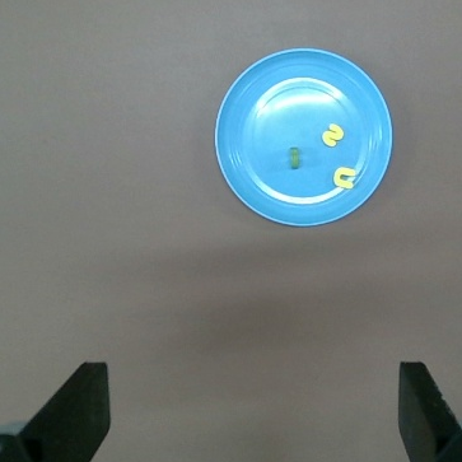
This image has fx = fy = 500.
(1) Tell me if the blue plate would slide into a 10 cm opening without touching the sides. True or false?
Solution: False.
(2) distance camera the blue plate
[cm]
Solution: Approx. 56.4 cm.
